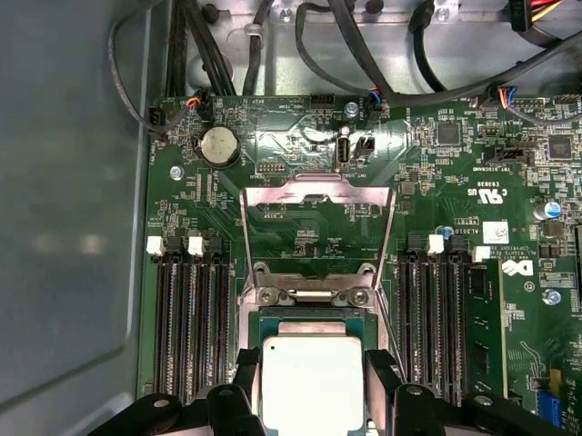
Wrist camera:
What's the depth of the surface at x=339, y=278 in this frame in m? Tell me briefly.
Answer: The surface at x=339, y=278 lies at roughly 0.181 m from the camera.
What's the depth of the surface at x=61, y=183 in this frame in m? Tell me briefly.
Answer: The surface at x=61, y=183 lies at roughly 0.131 m from the camera.
What's the depth of the surface at x=351, y=343 in this frame in m? Tell me briefly.
Answer: The surface at x=351, y=343 lies at roughly 0.149 m from the camera.
What's the depth of the surface at x=316, y=319 in this frame in m? Tell me briefly.
Answer: The surface at x=316, y=319 lies at roughly 0.156 m from the camera.
What's the depth of the surface at x=478, y=223 in this frame in m? Tell me briefly.
Answer: The surface at x=478, y=223 lies at roughly 0.186 m from the camera.
